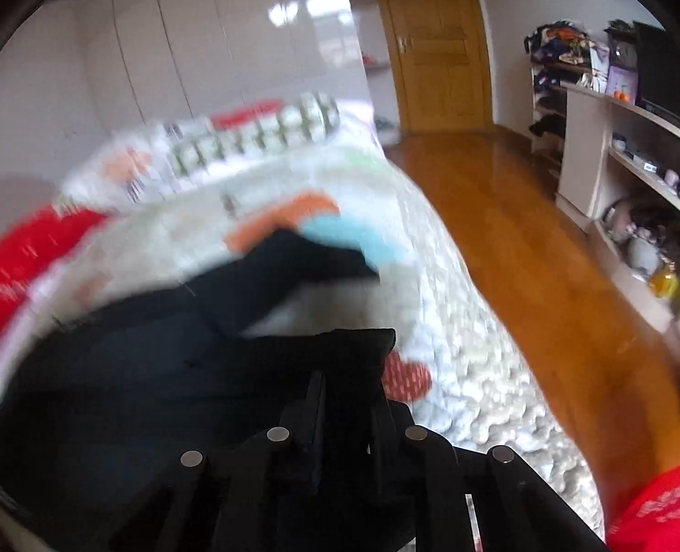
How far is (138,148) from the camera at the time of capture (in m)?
0.62

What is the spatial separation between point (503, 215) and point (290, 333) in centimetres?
132.3

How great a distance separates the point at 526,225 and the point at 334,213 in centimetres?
119.7

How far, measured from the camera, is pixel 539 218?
3.632 feet

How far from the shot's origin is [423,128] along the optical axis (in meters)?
2.39

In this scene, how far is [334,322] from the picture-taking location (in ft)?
0.59

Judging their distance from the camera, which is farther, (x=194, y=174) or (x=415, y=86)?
(x=415, y=86)

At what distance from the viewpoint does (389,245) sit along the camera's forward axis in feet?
0.78

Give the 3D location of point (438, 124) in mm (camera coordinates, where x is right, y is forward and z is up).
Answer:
(941, 2365, 1495)

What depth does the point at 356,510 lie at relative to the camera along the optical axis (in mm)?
89

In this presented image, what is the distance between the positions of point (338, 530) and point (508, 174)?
194.7cm

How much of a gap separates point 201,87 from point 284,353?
7.328 feet

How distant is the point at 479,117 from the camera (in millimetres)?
2289

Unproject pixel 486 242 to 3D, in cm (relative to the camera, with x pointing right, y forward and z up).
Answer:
(59.0, 104.1, 14.7)

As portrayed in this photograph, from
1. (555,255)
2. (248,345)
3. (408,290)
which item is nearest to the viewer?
(248,345)

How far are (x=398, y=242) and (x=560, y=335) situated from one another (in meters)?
0.77

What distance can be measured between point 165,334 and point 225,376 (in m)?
0.07

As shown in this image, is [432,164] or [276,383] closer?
[276,383]

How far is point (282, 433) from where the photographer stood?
0.07 m

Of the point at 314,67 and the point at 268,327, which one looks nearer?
the point at 268,327

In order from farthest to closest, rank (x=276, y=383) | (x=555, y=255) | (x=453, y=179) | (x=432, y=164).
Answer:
(x=432, y=164) → (x=453, y=179) → (x=555, y=255) → (x=276, y=383)

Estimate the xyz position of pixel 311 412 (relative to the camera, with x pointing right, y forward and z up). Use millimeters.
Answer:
(-9, 83, -44)

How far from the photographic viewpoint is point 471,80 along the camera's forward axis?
2.06 meters
